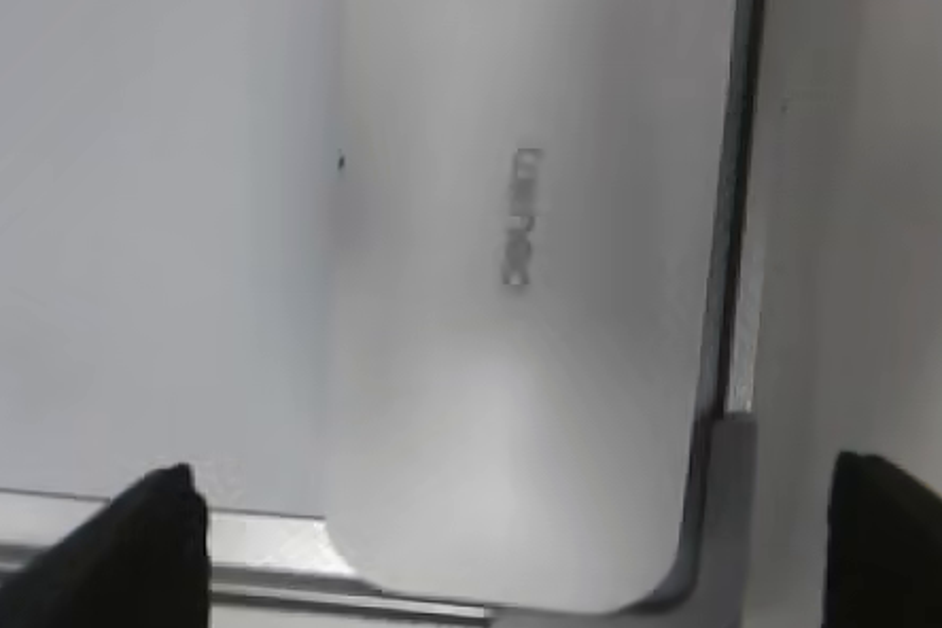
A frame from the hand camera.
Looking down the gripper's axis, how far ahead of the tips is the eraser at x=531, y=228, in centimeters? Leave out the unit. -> 7.0
